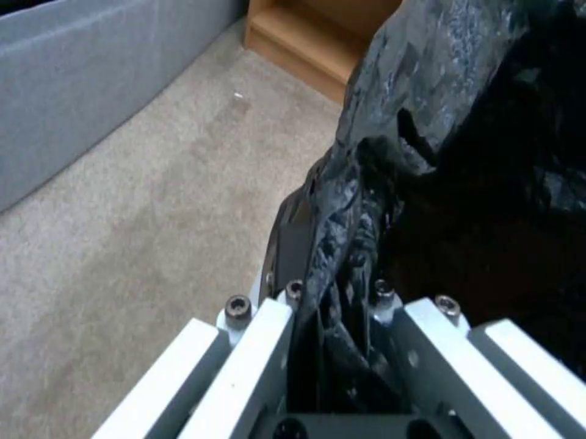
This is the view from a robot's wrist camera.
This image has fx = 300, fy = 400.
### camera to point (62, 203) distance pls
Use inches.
Estimated at 18.8 inches.

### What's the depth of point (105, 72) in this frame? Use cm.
The camera is 51.5 centimetres from point (105, 72).

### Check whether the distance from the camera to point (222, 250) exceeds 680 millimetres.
Nope

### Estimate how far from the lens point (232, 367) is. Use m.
Point (232, 367) sits about 0.072 metres away.

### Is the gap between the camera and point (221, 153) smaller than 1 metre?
Yep

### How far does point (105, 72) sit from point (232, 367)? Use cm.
It comes to 58.3 centimetres.

